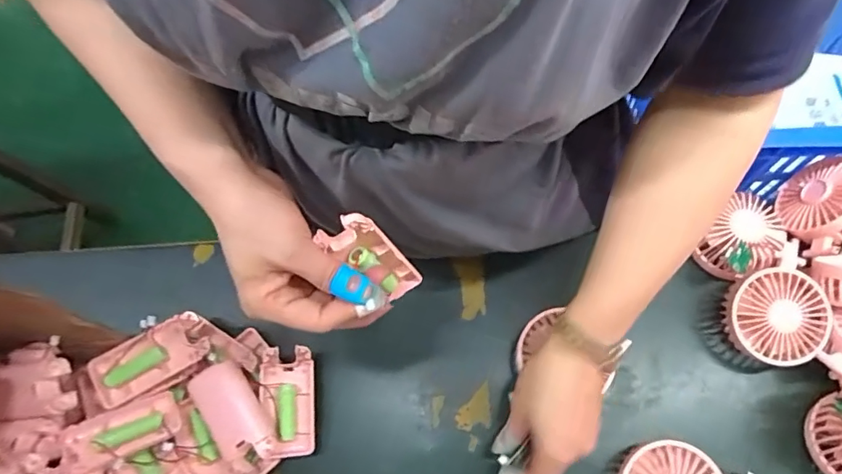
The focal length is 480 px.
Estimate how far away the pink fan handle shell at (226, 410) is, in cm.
42.1
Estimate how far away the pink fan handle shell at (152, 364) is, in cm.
42.3
